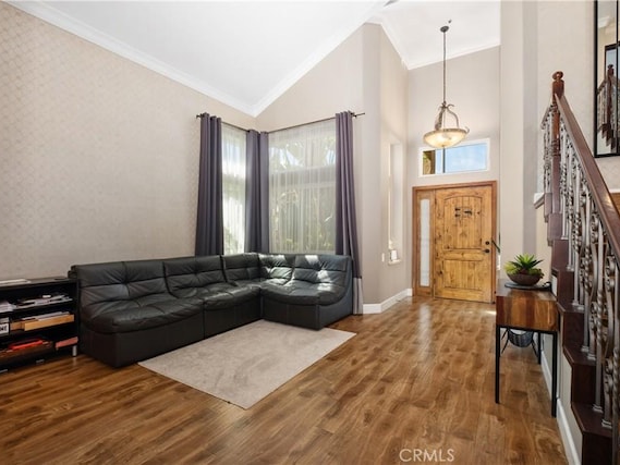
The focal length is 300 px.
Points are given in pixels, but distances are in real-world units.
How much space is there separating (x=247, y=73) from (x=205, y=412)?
4.77 meters

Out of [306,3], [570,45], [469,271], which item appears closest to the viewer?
[570,45]

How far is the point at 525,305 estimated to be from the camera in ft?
6.53

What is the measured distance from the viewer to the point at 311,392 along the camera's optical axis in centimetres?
235

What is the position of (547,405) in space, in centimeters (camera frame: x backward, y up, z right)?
(-208, -123, 169)

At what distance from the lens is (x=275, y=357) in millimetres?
2993

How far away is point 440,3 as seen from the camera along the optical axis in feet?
14.2

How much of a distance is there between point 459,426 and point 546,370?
3.70ft

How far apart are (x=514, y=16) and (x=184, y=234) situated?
5.08m

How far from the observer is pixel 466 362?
283 centimetres

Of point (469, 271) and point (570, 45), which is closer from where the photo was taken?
point (570, 45)

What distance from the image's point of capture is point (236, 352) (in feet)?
10.3

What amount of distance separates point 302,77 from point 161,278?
153 inches

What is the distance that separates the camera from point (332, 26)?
4.58 metres

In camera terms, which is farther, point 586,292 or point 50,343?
point 50,343

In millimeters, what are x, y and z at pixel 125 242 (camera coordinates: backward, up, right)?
(-3937, -121, -2327)

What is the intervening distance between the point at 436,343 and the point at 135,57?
510cm

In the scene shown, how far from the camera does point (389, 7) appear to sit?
4.44m

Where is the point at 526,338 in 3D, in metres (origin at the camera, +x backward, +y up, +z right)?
(-3.09, -1.11, 2.28)

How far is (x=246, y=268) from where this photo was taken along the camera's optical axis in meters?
4.95

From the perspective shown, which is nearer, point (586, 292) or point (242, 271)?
point (586, 292)

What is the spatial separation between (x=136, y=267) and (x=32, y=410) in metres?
1.69

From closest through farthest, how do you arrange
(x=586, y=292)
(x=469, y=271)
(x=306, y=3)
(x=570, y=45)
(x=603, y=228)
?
1. (x=603, y=228)
2. (x=586, y=292)
3. (x=570, y=45)
4. (x=306, y=3)
5. (x=469, y=271)
